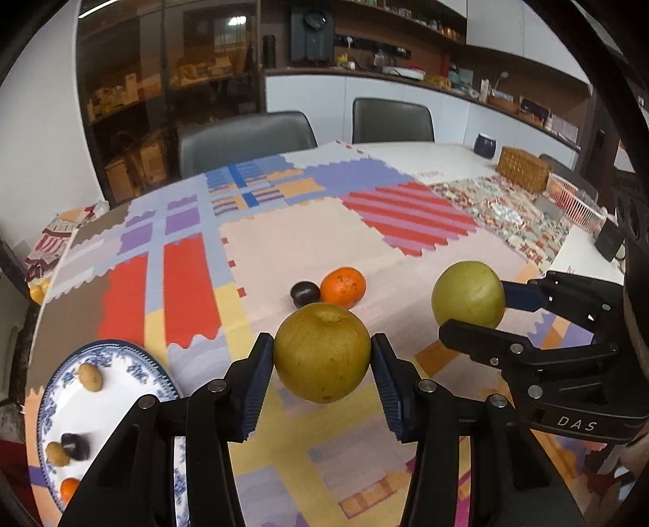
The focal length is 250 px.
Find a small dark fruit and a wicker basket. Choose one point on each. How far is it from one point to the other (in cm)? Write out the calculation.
Small dark fruit: pixel (305, 293), depth ≈ 21.8 cm
Wicker basket: pixel (523, 168), depth ≈ 52.0 cm
Difference across the image ≈ 71.7 cm
Depth difference = 52.0 - 21.8 = 30.2 cm
Straight-line distance = sqrt(difference across the image^2 + depth difference^2) = sqrt(71.7^2 + 30.2^2) = 77.8 cm
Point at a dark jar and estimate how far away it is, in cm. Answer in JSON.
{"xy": [485, 145], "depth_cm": 69.5}
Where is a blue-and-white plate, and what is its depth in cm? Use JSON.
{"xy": [134, 363], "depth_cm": 16.7}
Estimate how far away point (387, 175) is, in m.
0.473
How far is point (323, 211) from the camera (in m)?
0.362
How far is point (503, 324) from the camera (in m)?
0.217
